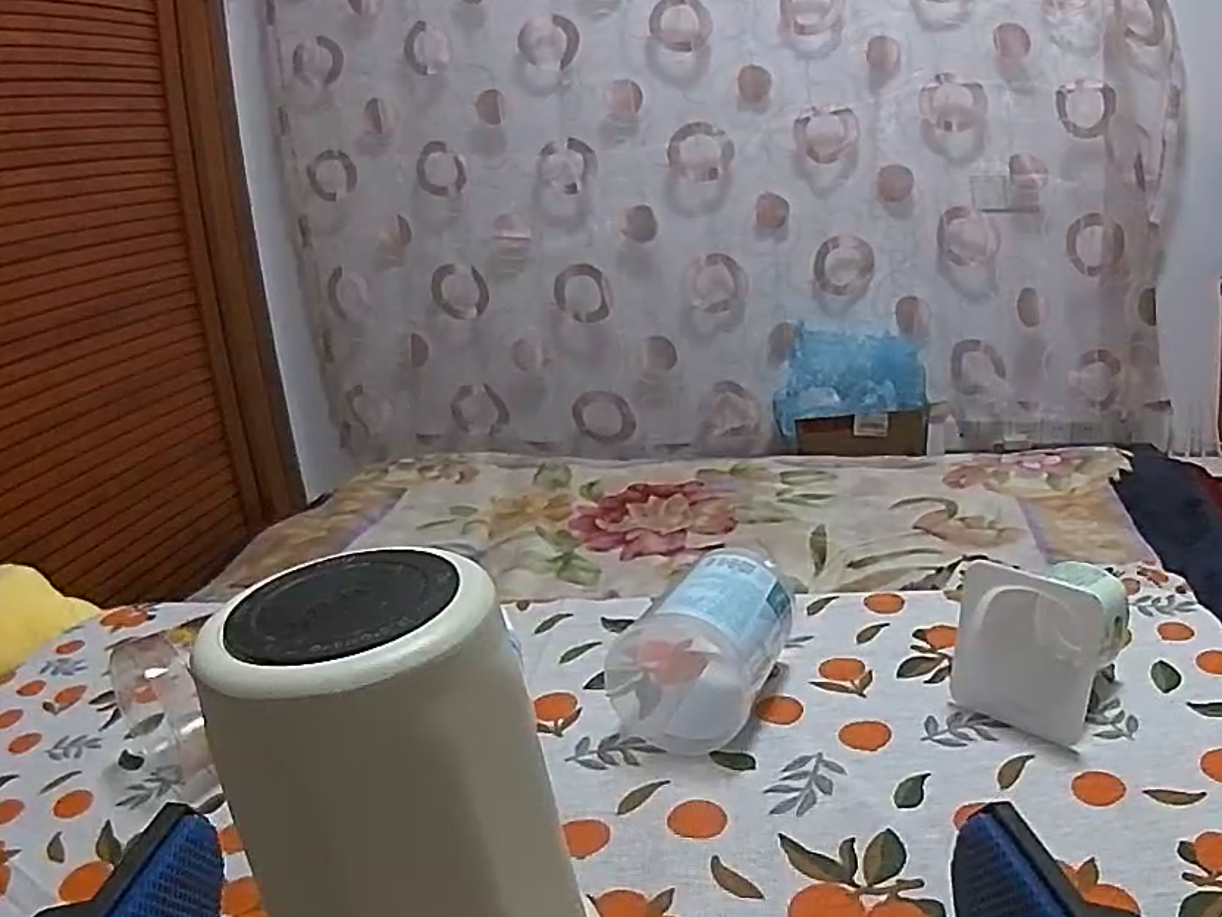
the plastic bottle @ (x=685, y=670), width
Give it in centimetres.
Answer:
Just about 5.3 centimetres.
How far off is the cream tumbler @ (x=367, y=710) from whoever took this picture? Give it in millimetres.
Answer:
Depth: 163 millimetres.
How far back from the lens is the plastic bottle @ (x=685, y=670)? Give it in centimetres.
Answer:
It's 33.5 centimetres away.
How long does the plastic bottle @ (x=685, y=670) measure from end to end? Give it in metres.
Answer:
Looks like 0.091 metres.
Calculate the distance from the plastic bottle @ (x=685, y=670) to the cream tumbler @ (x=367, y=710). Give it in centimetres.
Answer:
18.8 centimetres or so.
